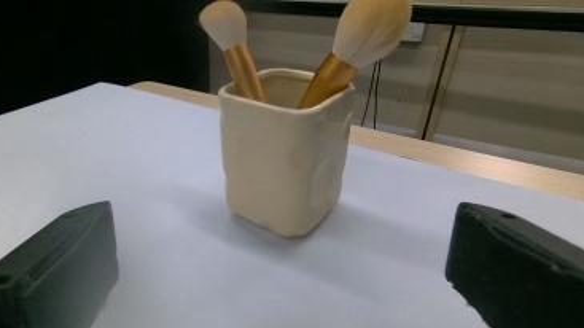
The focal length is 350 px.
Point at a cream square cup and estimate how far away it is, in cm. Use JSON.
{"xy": [284, 142], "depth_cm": 22.4}
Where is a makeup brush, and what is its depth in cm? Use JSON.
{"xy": [373, 26], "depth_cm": 21.3}
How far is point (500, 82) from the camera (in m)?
1.185
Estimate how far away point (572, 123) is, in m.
1.129
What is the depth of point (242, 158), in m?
0.255
